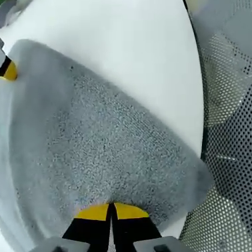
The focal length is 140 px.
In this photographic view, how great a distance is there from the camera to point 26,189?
4.83 inches

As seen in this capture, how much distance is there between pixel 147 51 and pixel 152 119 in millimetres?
71

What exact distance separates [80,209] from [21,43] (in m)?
0.303

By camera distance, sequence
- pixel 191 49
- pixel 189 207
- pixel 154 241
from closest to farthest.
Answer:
pixel 154 241
pixel 189 207
pixel 191 49

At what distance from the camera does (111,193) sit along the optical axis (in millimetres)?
109

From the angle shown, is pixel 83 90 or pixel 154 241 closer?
pixel 154 241

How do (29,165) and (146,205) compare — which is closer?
(146,205)

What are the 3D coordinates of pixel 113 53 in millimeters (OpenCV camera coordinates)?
(-12, -77, 135)

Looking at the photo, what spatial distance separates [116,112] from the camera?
0.119 m

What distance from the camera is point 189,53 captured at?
12.0 cm

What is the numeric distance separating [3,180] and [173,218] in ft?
0.724

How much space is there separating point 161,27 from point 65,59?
0.118m

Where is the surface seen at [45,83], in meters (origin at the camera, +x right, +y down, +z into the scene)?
(-0.090, -0.051, 0.138)

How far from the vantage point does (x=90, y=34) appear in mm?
146

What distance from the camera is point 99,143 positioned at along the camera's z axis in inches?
4.61

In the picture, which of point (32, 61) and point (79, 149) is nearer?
point (79, 149)

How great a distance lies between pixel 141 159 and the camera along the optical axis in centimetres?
11.0

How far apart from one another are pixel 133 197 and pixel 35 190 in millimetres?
108

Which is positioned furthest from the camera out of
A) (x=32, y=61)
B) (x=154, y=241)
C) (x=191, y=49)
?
(x=32, y=61)

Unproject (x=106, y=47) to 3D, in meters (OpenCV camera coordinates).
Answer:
(-0.020, -0.087, 0.138)

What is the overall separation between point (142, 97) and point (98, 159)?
0.066 metres

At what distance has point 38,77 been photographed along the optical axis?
5.72 inches

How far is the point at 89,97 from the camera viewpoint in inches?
4.90
